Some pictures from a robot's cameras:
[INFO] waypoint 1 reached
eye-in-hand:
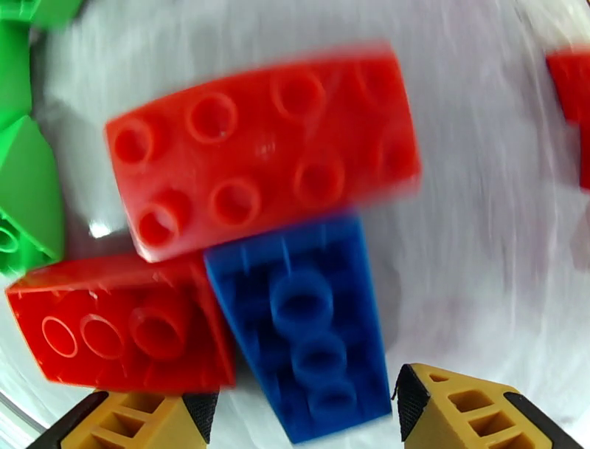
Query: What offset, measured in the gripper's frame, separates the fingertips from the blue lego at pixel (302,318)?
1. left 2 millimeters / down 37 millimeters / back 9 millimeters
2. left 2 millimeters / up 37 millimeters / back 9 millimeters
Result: 2
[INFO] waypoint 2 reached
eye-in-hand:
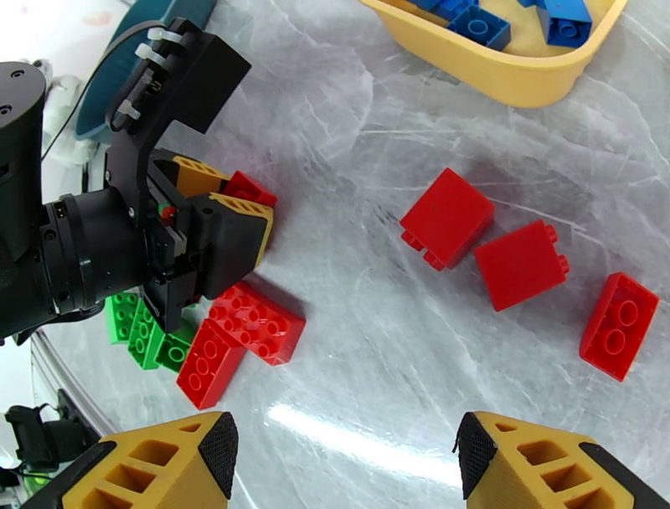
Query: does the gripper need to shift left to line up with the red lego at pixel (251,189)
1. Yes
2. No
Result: 1
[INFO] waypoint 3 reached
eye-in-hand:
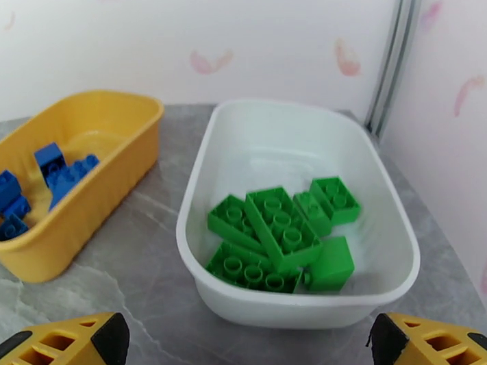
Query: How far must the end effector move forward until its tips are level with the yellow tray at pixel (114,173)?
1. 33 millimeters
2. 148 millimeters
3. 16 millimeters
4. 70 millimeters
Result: 2
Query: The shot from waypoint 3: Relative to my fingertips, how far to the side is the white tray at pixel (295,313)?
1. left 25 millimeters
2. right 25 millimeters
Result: 2
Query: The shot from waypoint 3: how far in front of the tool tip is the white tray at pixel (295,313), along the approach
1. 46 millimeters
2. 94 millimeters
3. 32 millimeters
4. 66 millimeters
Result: 1
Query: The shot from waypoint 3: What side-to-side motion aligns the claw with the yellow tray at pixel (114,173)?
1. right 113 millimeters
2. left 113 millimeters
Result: 2
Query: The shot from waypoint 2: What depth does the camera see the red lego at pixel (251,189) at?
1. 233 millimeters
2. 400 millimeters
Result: 1
